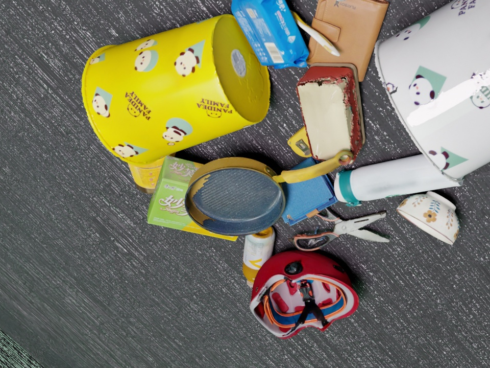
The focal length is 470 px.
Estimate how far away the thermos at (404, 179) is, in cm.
84.2
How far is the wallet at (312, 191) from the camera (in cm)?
95.1
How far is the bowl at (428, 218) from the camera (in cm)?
84.0
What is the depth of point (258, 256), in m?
1.081
